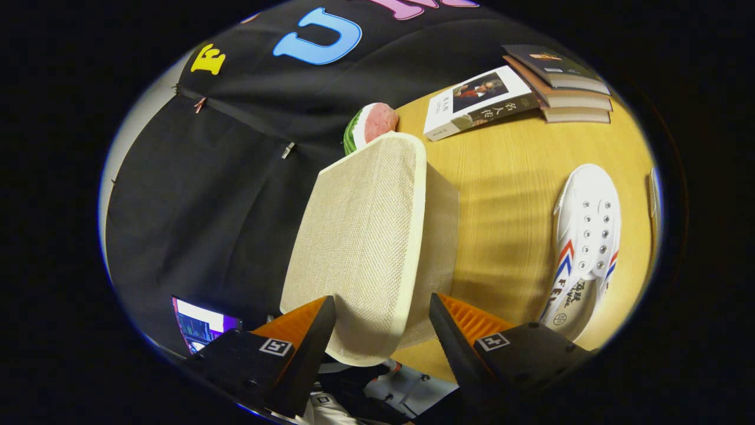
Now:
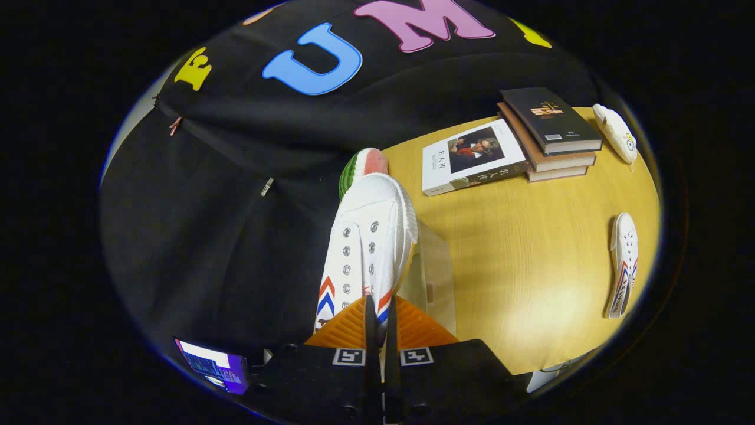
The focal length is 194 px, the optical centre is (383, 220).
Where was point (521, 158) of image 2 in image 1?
[527, 91]
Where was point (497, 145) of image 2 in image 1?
[501, 84]
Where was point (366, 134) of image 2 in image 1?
[376, 95]
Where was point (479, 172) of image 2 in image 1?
[482, 107]
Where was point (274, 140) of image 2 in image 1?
[292, 107]
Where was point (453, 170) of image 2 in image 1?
[455, 110]
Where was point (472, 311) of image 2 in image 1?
[468, 276]
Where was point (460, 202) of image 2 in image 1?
[466, 145]
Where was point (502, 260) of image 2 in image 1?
[514, 208]
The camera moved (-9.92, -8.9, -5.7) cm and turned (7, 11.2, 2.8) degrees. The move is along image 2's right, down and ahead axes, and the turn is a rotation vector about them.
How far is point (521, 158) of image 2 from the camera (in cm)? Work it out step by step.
Match in image 1: (527, 91)
Lens distortion: too large to triangulate
Depth by eye ≈ 30.6 cm
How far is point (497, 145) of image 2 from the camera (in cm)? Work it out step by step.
Match in image 1: (501, 84)
Lens distortion: too large to triangulate
Depth by eye ≈ 36.3 cm
